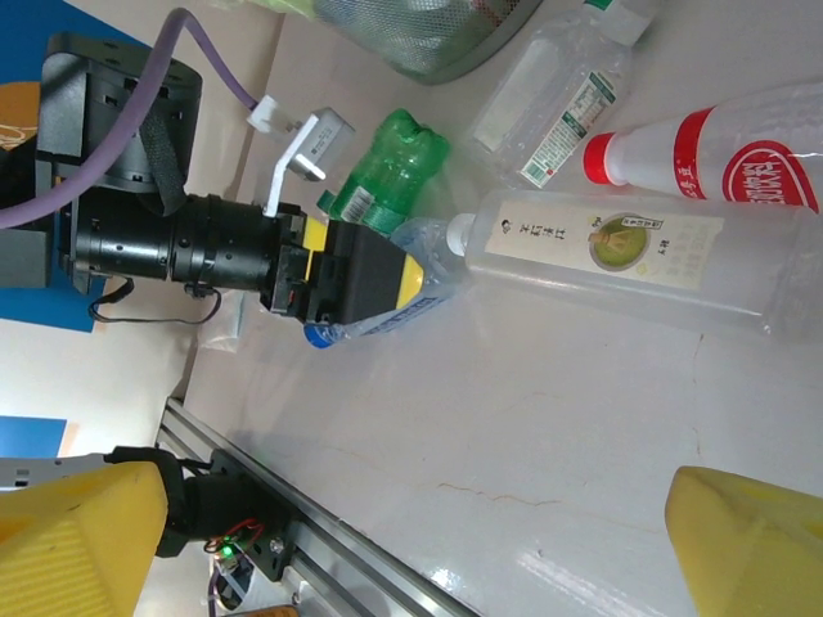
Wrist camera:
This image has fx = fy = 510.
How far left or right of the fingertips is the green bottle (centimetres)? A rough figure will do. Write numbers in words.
left by three centimetres
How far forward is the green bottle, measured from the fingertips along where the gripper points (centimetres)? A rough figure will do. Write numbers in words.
thirty-five centimetres
